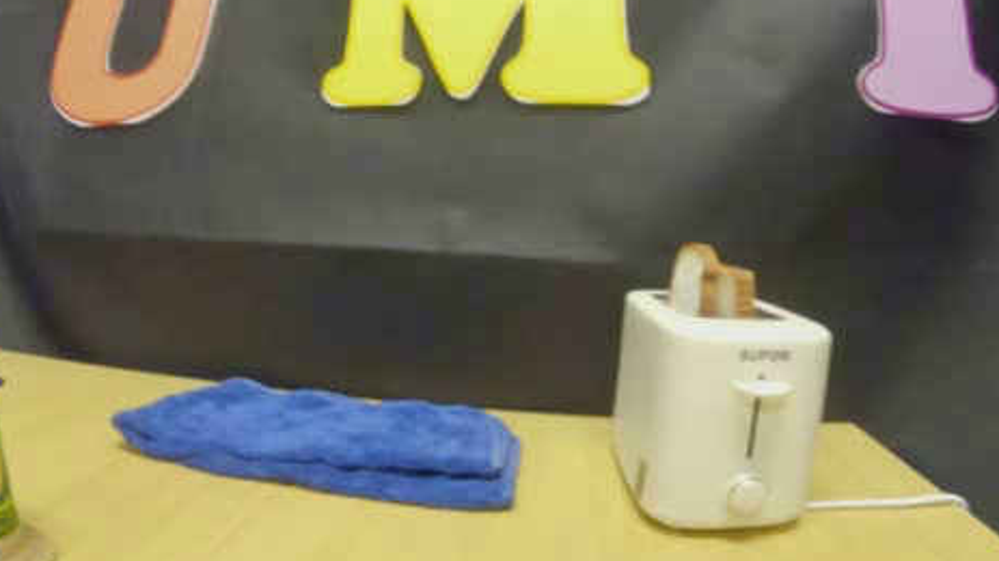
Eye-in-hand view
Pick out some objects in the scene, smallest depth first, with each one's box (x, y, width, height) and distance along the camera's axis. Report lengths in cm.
1. white toaster: [613, 289, 218, 240], 43.6 cm
2. blue towel: [114, 378, 406, 131], 53.3 cm

